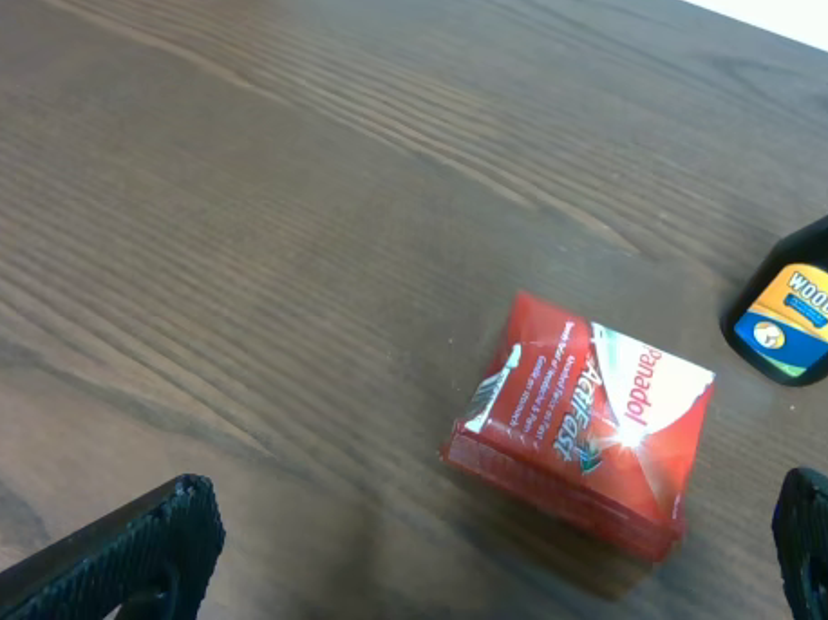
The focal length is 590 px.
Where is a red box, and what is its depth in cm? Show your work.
Location: (577, 431)
Endpoints: (486, 372), (689, 471)
Size in pixels = sqrt((689 - 486)**2 + (471 - 372)**2) = 226 px
True size ~ 7.9 cm
Distance from the camera = focal length * true size / size in pixels = 590 * 7.9 / 226 = 20.6 cm
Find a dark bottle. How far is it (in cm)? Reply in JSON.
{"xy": [818, 300], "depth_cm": 23.4}
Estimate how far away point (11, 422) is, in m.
0.208
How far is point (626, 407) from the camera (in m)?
0.212
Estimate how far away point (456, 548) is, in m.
0.205
